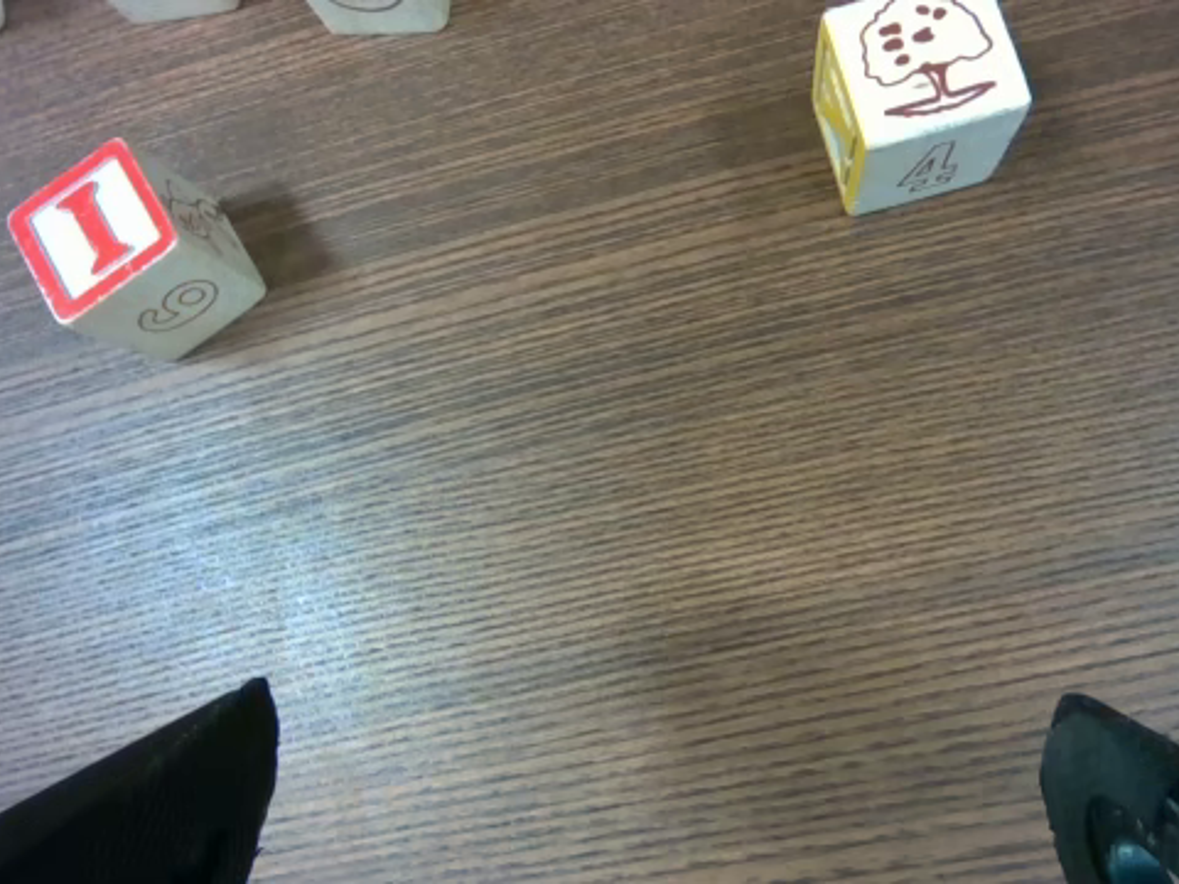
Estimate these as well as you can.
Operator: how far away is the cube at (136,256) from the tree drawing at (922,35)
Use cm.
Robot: 15.7
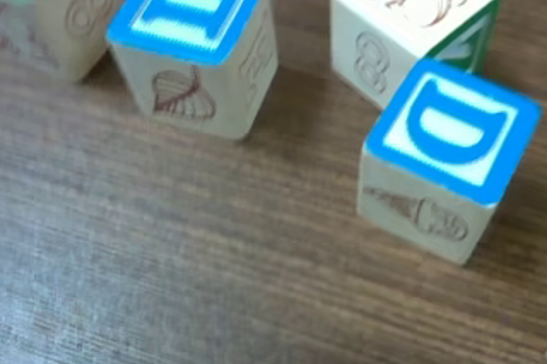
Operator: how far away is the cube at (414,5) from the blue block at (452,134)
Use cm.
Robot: 3.8
